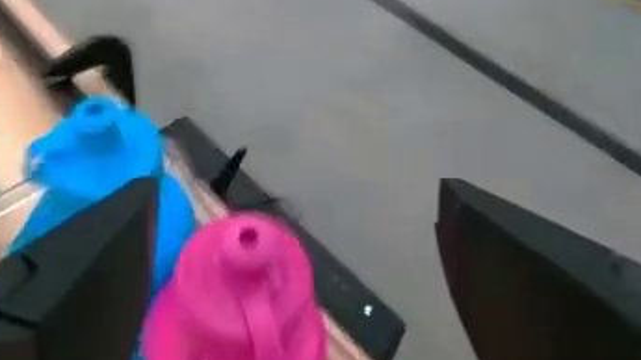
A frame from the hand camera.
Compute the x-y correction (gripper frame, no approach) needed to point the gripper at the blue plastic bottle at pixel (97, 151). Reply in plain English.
Go 6.3 cm to the left and 4.1 cm down.

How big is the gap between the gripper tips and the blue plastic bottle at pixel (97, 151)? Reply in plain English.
Distance is 13.2 cm.

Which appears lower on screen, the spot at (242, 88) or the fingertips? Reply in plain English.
The fingertips are lower in the shot.

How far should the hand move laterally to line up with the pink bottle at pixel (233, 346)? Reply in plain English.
It comes to 1.2 cm to the left.

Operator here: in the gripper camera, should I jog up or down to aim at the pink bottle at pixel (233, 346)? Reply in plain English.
Needs to go down.

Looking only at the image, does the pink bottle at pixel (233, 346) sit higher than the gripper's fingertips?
No.

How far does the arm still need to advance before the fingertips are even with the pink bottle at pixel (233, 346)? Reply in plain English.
Something like 5.7 cm.

